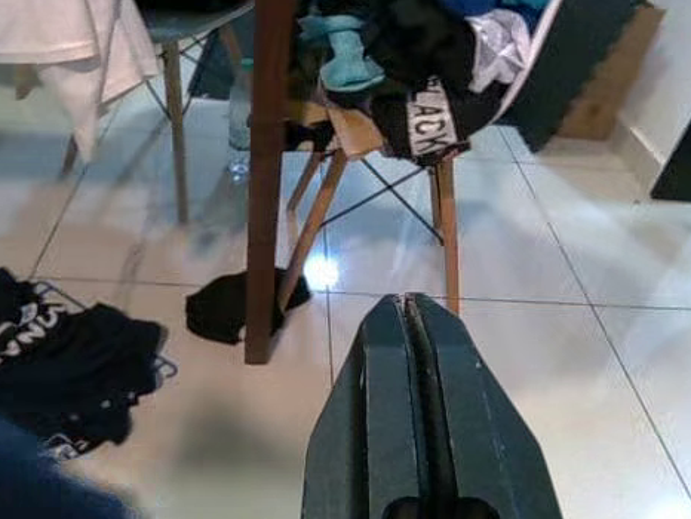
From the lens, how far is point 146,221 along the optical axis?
1228mm

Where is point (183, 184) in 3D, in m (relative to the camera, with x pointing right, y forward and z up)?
(-0.326, 1.203, 0.151)

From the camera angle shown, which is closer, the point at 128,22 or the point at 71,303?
the point at 128,22

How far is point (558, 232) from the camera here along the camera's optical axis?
1.332 meters

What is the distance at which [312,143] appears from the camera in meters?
0.811

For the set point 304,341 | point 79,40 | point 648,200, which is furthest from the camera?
point 648,200

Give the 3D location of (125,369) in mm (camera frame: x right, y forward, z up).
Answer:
(-341, 935, -171)

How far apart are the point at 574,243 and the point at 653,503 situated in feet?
1.881

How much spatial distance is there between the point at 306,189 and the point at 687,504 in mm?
856

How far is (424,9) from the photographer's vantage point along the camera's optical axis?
0.729 meters

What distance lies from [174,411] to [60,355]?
0.624 feet

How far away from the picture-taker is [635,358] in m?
1.077

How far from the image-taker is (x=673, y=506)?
892mm

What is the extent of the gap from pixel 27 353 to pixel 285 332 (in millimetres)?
401

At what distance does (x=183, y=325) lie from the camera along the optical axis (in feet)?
3.434

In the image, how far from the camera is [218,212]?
50.07 inches

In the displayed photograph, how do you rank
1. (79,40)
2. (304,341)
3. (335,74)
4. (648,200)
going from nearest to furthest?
(79,40) → (335,74) → (304,341) → (648,200)

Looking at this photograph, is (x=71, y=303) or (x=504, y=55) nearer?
(x=504, y=55)

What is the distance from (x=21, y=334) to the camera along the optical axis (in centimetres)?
88.7

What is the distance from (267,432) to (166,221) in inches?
20.88

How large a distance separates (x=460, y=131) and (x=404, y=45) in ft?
0.426

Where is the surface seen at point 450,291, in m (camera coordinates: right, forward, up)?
(0.180, 1.030, -0.054)

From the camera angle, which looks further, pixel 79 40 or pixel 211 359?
pixel 211 359
